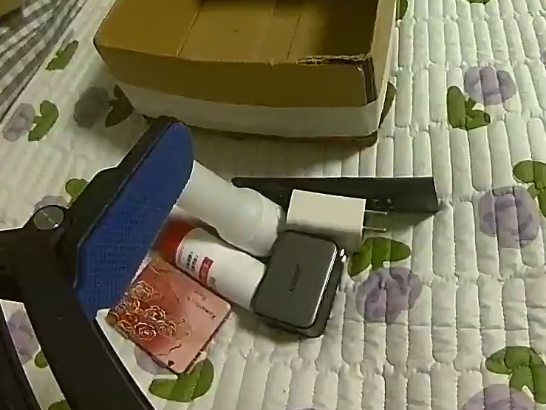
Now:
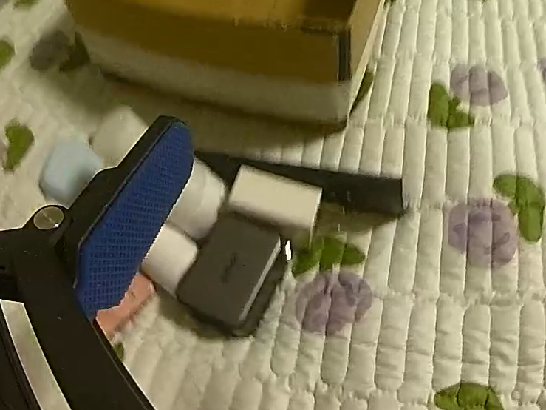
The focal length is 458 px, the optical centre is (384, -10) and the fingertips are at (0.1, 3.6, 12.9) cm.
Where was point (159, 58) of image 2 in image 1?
[203, 103]
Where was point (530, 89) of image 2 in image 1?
[537, 82]
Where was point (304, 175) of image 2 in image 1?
[347, 188]
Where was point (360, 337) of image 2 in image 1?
[416, 320]
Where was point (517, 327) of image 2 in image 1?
out of view
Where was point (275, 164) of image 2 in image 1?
[319, 180]
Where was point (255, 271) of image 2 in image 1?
[317, 278]
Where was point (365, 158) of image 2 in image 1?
[397, 164]
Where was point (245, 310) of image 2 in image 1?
[314, 313]
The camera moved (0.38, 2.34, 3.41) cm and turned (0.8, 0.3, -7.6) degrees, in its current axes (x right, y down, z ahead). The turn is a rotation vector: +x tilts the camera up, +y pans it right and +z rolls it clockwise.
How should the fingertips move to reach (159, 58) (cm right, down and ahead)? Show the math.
In image 1: (203, 103)
Lens distortion: too large to triangulate
Depth ~ 27.4 cm
Right of the camera ~ -14.8 cm
Down from the camera ~ 4.5 cm
From the fingertips = (right, down, depth) - fingertips = (-14.8, 4.5, 27.4) - (0.1, 3.6, 12.9) = (-14.9, 0.9, 14.5) cm
If I closed now, would that point be between the fingertips? no
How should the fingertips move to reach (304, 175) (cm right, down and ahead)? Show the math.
In image 1: (347, 188)
Lens distortion: too large to triangulate
Depth ~ 25.3 cm
Right of the camera ~ -4.8 cm
Down from the camera ~ 11.0 cm
From the fingertips = (right, down, depth) - fingertips = (-4.8, 11.0, 25.3) - (0.1, 3.6, 12.9) = (-4.9, 7.4, 12.4) cm
If I closed now, would that point be between the fingertips? no
